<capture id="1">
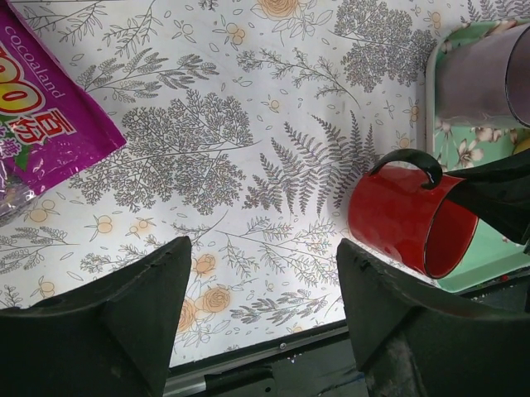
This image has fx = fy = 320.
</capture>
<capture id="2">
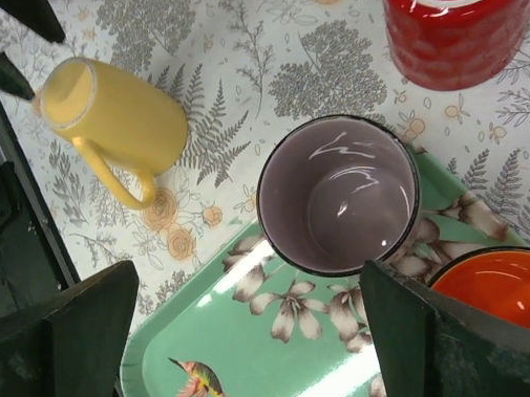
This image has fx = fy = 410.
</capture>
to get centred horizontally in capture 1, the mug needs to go left.
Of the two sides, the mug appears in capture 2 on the left.
